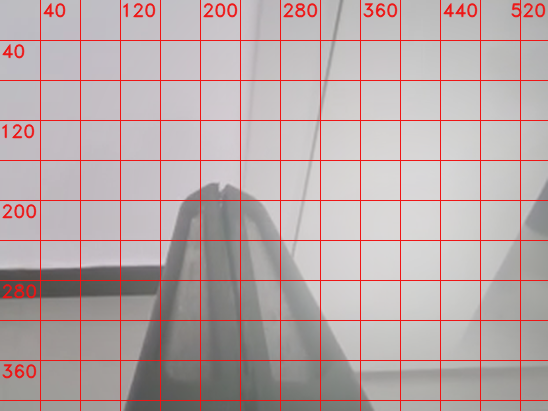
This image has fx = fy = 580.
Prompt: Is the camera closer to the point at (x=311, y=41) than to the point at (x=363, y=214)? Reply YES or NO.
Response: YES

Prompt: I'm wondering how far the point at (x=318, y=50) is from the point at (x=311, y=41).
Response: 0.7 cm

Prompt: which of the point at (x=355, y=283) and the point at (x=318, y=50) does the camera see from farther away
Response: the point at (x=355, y=283)

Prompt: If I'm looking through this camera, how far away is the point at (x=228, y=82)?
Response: 62.1 cm

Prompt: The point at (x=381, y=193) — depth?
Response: 47.4 cm

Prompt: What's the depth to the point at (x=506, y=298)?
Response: 73.9 cm

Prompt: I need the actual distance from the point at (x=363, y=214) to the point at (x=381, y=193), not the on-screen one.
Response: 2.4 cm

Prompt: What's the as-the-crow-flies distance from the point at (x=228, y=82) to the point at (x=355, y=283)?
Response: 25.0 cm

